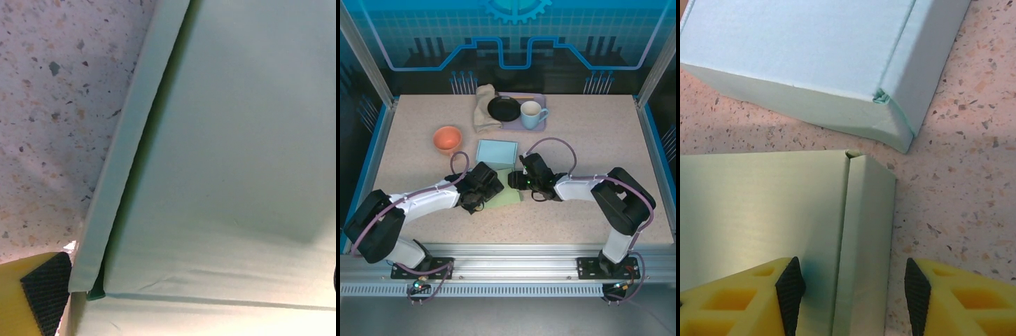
Q: How far forward until the jaws are level with the green sheet at <256, 140>? (Unit: centimetres) Answer in JSON.
A: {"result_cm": 5.0}
Q: Do we move right or left to line up with the green sheet at <256, 140>? Answer in JSON.
A: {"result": "right"}
